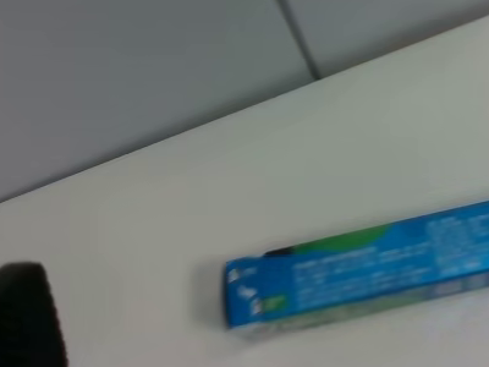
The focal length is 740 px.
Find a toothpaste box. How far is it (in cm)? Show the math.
Position in the image: (411, 252)
Opposite edges: (401, 220), (419, 302)
Apparent size = √((419 - 401)² + (302 - 220)²) = 84 px
Actual size ≈ 5.4 cm
Distance = focal length · actual size / apparent size = 740 · 5.4 / 84 = 47.6 cm
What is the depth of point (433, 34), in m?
0.58
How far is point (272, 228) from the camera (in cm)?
52.7
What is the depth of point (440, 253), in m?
0.45
